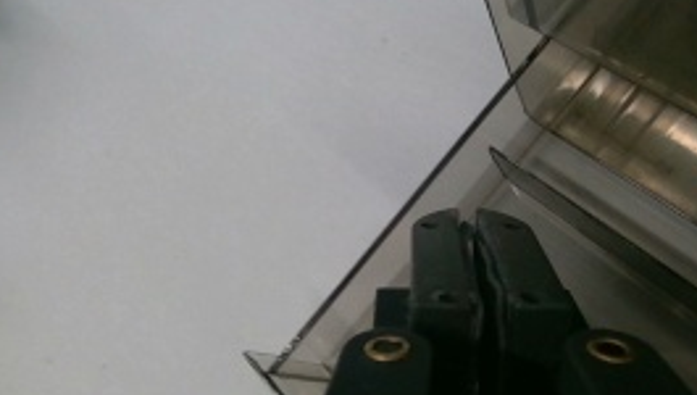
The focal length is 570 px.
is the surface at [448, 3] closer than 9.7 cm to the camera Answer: no
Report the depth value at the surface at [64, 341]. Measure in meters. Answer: 0.184 m
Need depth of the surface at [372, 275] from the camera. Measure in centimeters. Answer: 14.4 cm
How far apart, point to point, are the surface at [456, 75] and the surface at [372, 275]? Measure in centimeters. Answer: 5.9 cm
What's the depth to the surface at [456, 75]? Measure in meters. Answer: 0.155 m
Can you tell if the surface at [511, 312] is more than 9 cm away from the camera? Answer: no
